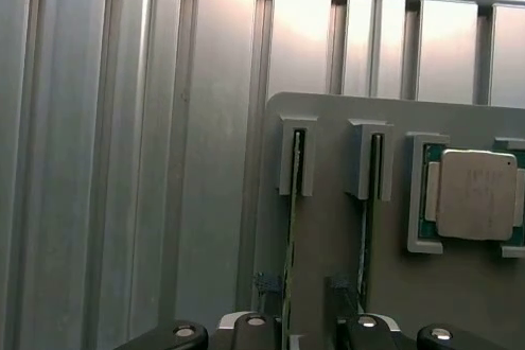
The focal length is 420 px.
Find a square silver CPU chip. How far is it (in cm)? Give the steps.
Location: (477, 179)
Edges: (473, 238), (480, 150)
Apparent size = √((480 − 473)² + (238 − 150)²) = 88 px
True size ≈ 4.3 cm
Distance from the camera = focal length × true size / apparent size = 420 × 4.3 / 88 = 20.5 cm
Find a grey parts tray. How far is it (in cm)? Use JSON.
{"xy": [506, 296], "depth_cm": 21.5}
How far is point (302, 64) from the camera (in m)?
0.221
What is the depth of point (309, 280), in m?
0.212
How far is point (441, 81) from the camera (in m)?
0.223
